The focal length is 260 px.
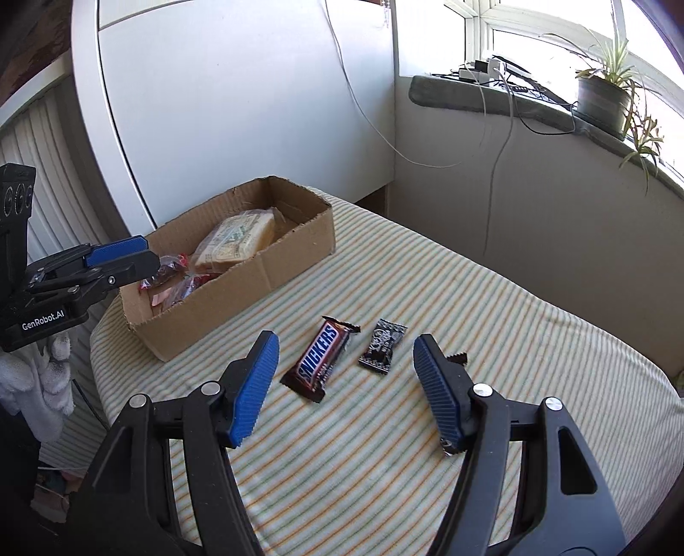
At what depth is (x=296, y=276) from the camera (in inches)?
11.87

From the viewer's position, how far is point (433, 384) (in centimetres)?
8.6

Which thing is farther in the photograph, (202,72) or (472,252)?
(472,252)

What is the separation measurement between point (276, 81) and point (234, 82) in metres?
0.080

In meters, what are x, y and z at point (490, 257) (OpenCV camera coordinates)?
(0.384, -0.034, 0.613)

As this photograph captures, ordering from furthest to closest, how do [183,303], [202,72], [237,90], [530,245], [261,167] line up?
[530,245]
[261,167]
[237,90]
[202,72]
[183,303]

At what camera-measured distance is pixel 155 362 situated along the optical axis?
8.60 inches

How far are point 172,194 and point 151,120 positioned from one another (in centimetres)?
12.0

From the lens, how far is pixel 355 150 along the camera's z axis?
1.875ft

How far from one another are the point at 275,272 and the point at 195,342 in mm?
117

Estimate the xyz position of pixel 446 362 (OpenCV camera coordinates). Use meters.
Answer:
(0.039, 0.035, 0.089)

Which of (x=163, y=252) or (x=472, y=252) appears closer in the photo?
(x=163, y=252)

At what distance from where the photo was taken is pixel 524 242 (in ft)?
1.703

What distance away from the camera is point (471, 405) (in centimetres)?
6.7

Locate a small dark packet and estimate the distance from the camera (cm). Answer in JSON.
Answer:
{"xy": [383, 347], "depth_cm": 21.9}

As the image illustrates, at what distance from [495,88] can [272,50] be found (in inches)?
17.87

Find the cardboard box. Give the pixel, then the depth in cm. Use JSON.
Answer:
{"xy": [240, 295], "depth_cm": 25.0}

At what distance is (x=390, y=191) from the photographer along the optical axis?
769mm

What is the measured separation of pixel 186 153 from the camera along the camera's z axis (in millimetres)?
309
